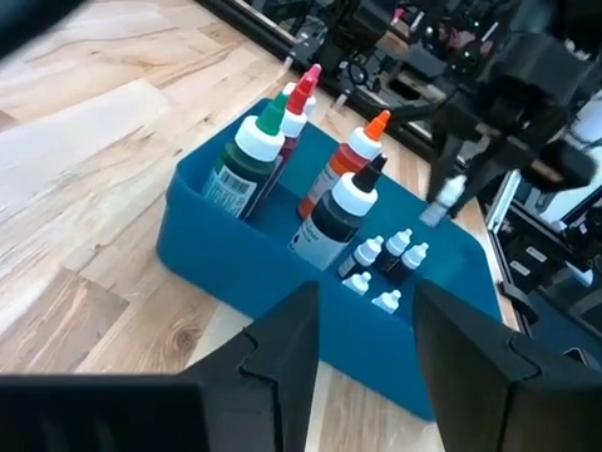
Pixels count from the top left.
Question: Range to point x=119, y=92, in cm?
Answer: Roughly 38.7 centimeters.

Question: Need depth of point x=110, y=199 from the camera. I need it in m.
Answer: It's about 0.288 meters away.

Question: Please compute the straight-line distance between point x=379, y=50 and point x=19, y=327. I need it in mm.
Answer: I'd say 628 millimeters.

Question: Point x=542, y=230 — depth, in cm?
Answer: Maybe 76.7 centimeters.

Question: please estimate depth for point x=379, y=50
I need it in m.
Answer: It's about 0.662 meters away.

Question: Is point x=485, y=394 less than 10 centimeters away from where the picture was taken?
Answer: Yes.

